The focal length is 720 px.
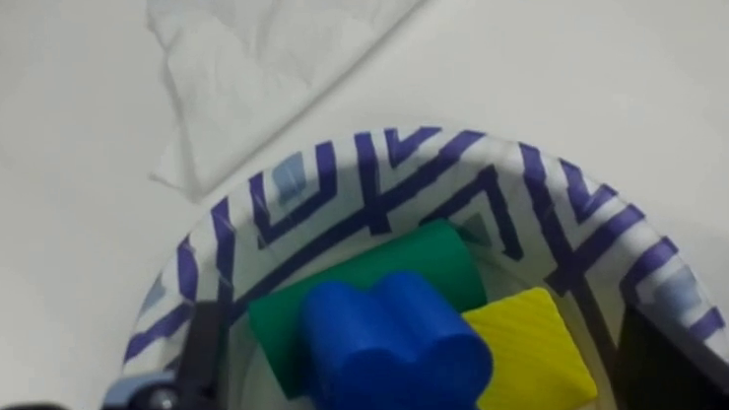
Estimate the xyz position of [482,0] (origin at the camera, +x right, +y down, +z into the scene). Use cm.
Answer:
(4.1, -7.3, 27.0)

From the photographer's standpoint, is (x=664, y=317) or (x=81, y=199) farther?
(x=81, y=199)

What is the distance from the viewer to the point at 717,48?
258 mm

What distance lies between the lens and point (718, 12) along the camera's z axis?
0.264 meters

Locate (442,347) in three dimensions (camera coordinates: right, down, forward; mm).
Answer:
(16, 30, 152)

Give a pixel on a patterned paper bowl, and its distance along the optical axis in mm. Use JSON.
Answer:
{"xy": [267, 204], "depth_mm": 193}

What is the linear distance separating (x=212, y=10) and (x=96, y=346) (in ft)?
0.425

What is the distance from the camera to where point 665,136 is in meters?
0.246

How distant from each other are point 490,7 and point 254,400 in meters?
0.162

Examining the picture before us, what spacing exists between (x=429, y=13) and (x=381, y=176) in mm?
91

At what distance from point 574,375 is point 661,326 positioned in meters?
0.039

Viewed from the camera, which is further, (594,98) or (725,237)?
(594,98)

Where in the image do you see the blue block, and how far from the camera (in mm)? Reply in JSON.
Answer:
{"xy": [395, 362], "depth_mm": 150}

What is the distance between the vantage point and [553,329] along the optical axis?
0.611ft

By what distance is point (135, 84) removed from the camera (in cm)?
26.5

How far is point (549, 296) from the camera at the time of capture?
0.189 metres

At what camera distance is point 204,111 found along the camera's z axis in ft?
0.833

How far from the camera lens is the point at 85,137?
10.10 inches

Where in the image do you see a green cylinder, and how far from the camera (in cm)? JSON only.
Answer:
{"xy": [365, 278], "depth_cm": 19.2}

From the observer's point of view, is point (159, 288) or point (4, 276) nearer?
point (159, 288)
